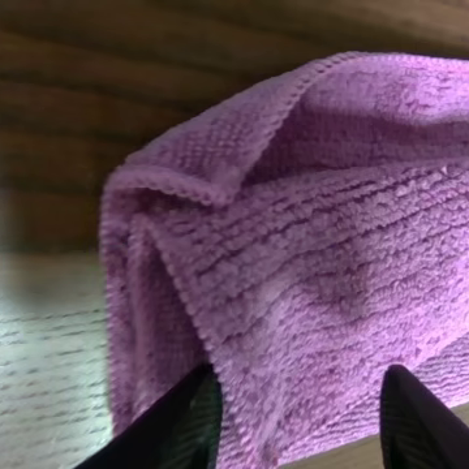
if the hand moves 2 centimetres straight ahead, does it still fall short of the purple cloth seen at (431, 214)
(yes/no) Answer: yes
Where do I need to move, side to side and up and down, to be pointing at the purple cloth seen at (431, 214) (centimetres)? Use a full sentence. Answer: Relative to where the gripper currently aims, the purple cloth seen at (431, 214) lies 3.8 centimetres to the right and 2.6 centimetres up.
